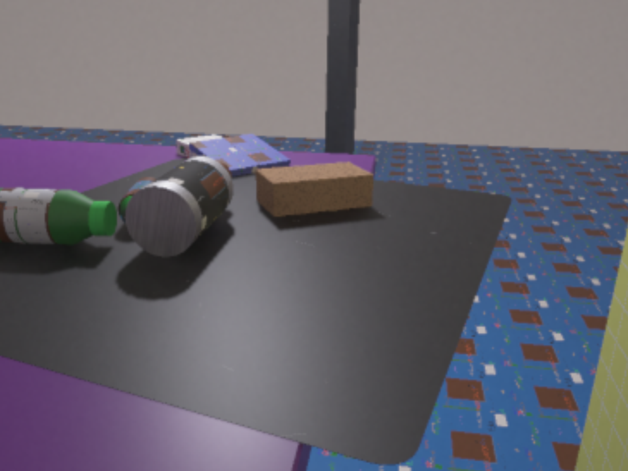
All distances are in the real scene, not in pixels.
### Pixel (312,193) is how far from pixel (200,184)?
132 millimeters.

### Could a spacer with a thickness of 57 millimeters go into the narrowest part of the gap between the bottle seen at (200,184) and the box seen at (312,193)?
Nope.

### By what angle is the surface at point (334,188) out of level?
89 degrees.

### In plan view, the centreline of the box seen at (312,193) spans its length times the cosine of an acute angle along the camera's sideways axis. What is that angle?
22 degrees.

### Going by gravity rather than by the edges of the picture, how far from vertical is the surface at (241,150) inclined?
77 degrees.

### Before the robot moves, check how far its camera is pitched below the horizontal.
20 degrees.

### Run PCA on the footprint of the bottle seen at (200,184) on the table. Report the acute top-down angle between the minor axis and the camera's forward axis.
81 degrees.

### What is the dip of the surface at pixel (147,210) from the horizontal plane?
90 degrees.

